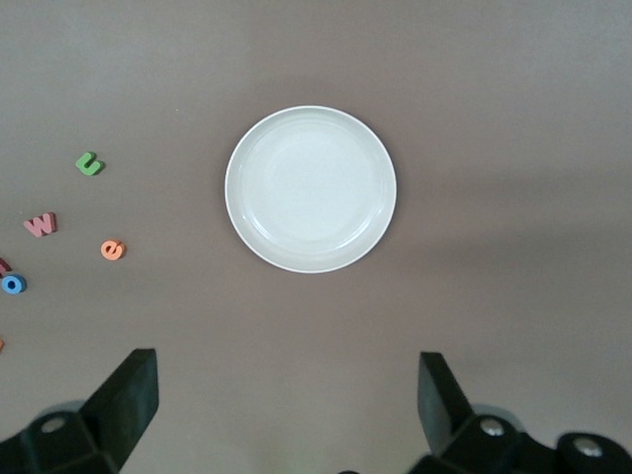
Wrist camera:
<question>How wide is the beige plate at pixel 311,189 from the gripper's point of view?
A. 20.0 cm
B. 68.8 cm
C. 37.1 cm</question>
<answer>A</answer>
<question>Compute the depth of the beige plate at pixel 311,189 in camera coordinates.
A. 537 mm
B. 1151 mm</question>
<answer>A</answer>
